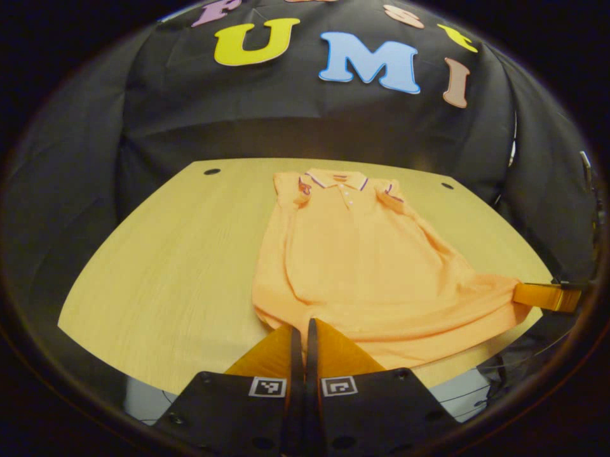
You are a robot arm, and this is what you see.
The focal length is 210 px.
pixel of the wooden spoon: no wooden spoon in this image
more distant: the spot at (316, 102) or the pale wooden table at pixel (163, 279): the spot at (316, 102)
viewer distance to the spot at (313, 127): 26.2 inches
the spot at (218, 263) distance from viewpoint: 11.2 inches
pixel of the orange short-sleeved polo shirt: (360, 254)
